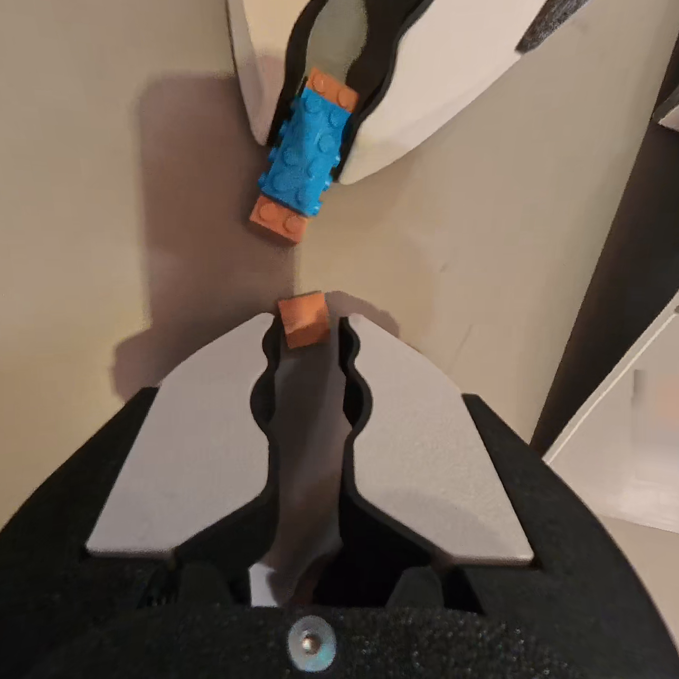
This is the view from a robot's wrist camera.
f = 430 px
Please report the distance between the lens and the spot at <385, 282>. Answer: approx. 0.155 m
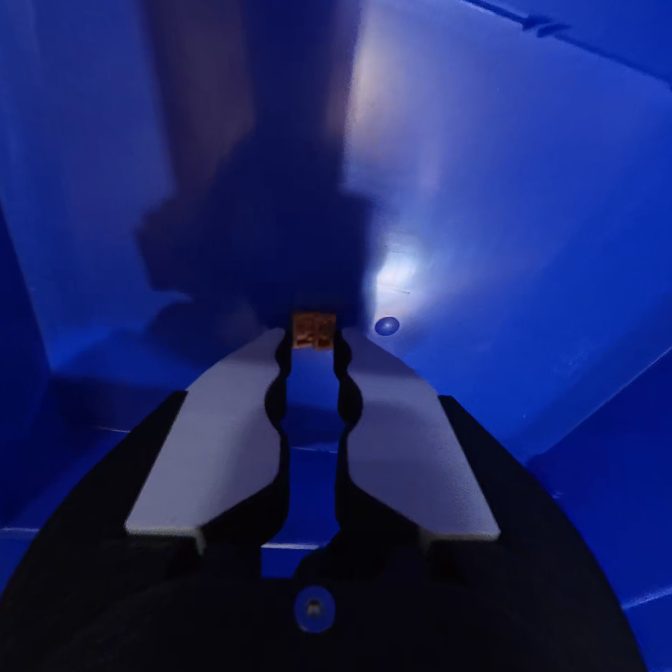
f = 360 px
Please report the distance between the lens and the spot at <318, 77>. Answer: approx. 0.096 m
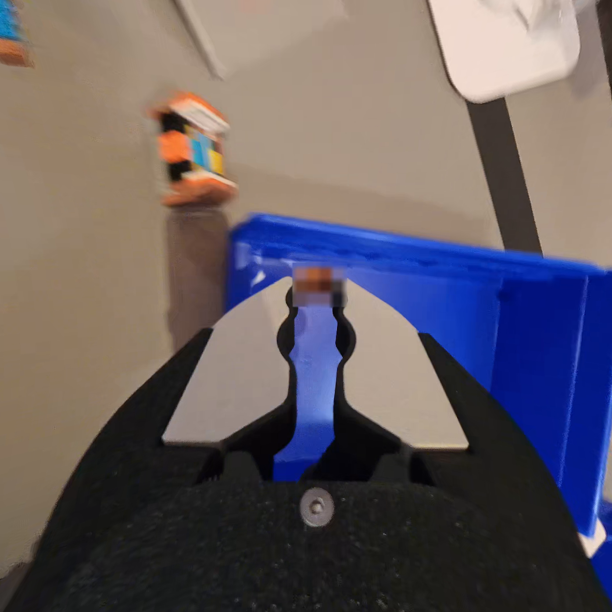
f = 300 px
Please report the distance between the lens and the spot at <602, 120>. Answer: approx. 0.317 m
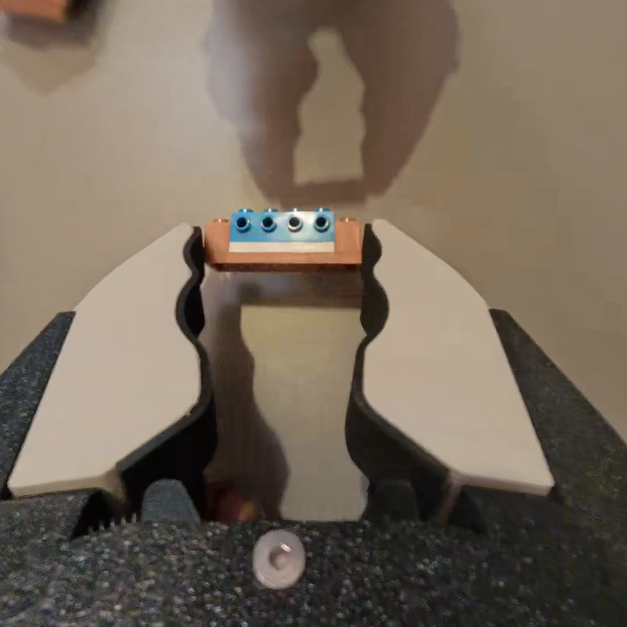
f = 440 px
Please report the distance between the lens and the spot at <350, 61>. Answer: approx. 0.178 m
